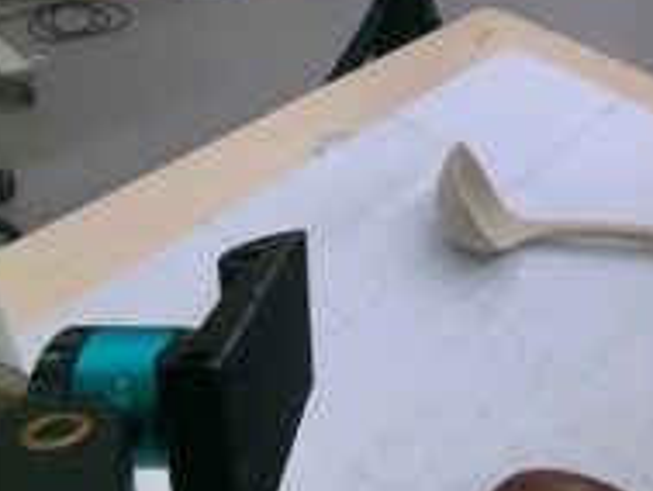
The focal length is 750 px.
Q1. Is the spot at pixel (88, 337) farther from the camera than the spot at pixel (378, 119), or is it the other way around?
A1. The spot at pixel (378, 119).

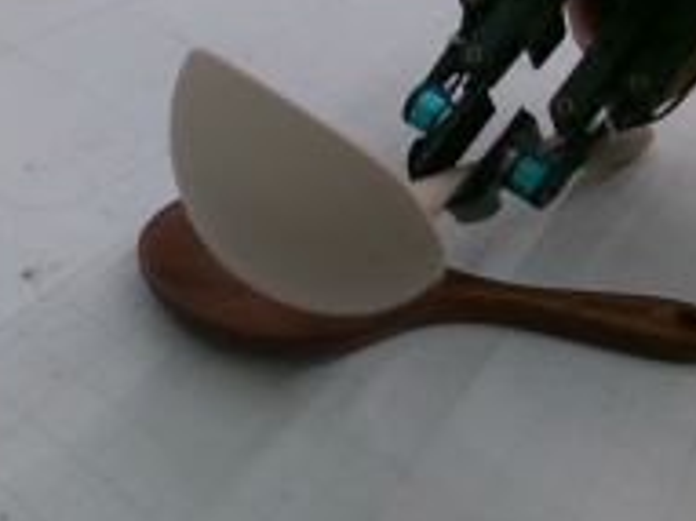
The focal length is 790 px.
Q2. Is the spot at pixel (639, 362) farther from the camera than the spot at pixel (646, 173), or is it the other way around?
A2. The spot at pixel (646, 173).

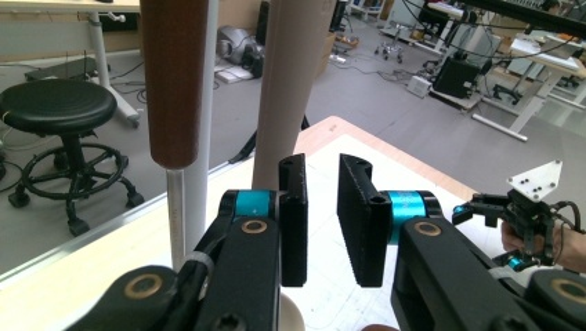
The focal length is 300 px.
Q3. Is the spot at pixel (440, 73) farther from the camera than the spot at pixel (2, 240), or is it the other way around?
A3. The spot at pixel (440, 73).

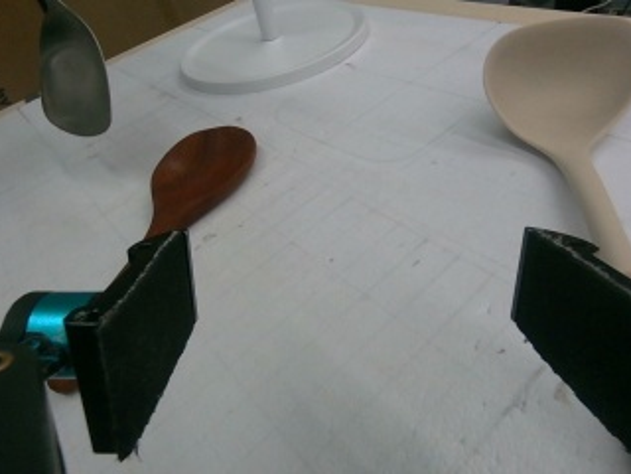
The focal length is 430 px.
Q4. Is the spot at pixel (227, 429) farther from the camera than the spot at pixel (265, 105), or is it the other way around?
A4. The spot at pixel (265, 105).

